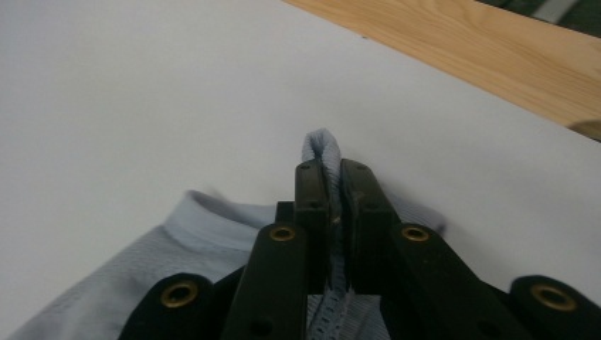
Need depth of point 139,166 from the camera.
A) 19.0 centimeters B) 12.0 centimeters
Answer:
A
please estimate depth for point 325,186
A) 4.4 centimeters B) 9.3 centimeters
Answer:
B
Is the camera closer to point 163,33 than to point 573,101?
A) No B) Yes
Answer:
A
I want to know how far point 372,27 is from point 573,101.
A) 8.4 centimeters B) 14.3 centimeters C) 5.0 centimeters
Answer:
B
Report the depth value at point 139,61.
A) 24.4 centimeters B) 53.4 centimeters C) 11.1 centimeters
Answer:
A
